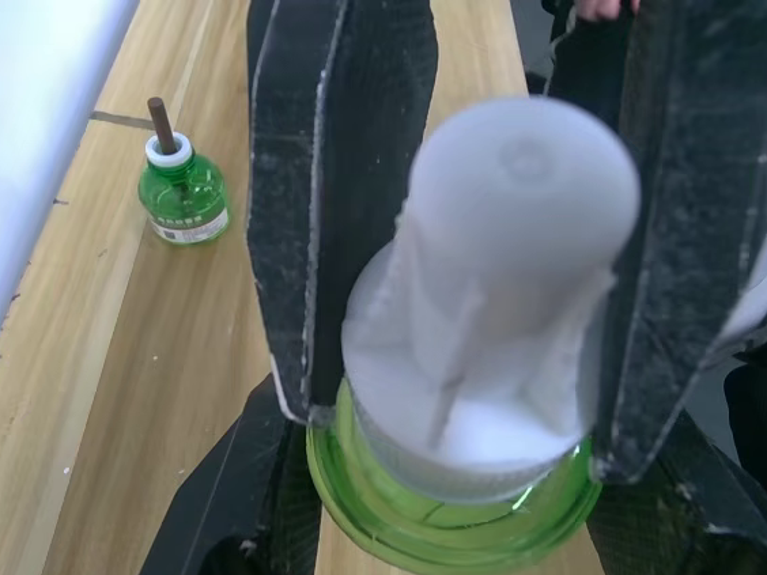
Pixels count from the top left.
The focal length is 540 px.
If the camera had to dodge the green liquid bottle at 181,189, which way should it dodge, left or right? Right
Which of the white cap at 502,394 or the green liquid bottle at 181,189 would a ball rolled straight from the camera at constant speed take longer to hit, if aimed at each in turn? The green liquid bottle
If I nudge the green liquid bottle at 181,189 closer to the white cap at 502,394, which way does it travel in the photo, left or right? Right
